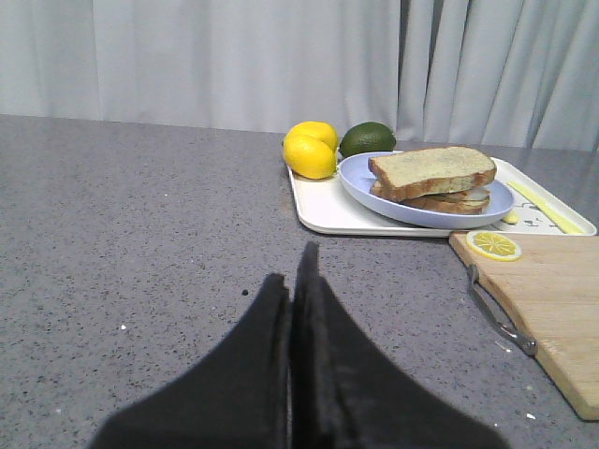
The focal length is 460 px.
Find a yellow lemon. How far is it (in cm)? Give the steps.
Pixel: (309, 156)
Edge pixels: (284, 157), (335, 157)
Size in the image = 335 - 284 = 51 px
Real size ≈ 7.1 cm
Depth = focal length · real size / size in the image = 460 · 7.1 / 51 = 64.0 cm
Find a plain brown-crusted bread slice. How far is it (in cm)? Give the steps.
Pixel: (415, 173)
Edge pixels: (378, 180), (492, 162)
Size in the image = √((492 - 378)² + (180 - 162)²) = 115 px
Real size ≈ 14.2 cm
Depth = focal length · real size / size in the image = 460 · 14.2 / 115 = 56.8 cm
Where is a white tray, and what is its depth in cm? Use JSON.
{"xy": [328, 210], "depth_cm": 57.3}
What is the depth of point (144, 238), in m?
0.477
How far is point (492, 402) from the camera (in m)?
0.330
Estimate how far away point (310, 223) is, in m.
0.514
